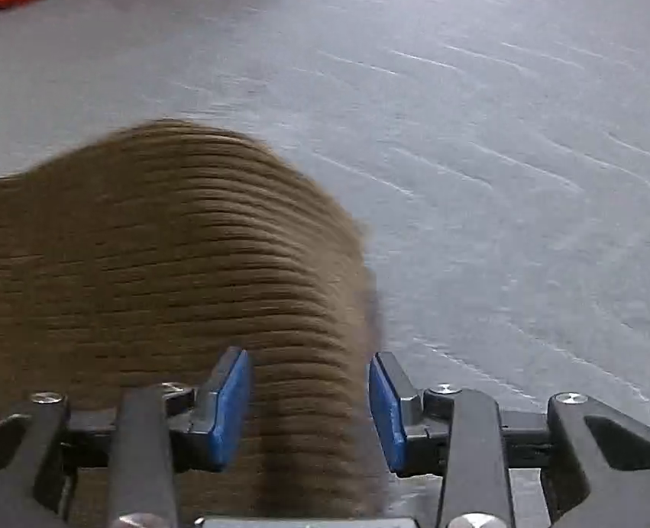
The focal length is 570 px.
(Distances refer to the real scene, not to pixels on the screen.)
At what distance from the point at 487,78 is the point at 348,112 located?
4.74 inches

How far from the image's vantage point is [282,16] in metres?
0.559

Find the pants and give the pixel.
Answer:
[70,268]

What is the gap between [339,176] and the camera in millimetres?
375

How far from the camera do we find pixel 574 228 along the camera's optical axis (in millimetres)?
318

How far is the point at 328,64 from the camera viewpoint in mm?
475

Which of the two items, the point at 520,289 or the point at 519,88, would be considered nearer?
the point at 520,289

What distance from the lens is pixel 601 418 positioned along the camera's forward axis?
0.276ft

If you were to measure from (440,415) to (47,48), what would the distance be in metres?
0.686

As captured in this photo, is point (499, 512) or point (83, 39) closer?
point (499, 512)

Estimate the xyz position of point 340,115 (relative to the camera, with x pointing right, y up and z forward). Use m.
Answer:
(0.012, 0.112, 0.421)

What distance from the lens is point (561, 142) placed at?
371mm

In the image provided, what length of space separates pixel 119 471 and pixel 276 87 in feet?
1.401

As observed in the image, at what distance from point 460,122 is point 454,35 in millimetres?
141

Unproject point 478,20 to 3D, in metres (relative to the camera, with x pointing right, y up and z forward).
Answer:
(0.151, 0.236, 0.507)

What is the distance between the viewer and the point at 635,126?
0.375 m

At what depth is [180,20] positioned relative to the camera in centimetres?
58.6

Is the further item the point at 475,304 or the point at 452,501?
the point at 475,304
